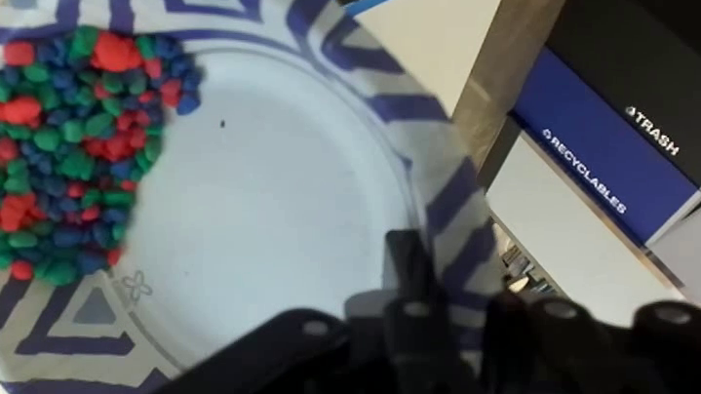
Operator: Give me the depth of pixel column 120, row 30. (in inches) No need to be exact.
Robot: I'd estimate 7 inches.
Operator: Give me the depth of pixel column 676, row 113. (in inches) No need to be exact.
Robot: I'd estimate 92 inches.
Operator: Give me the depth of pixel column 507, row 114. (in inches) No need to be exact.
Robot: I'd estimate 118 inches.
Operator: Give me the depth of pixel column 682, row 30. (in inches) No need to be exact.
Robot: I'd estimate 88 inches.
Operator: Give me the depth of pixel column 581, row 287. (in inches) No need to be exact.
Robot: I'd estimate 123 inches.
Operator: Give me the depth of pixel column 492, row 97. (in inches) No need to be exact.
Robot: I'd estimate 109 inches.
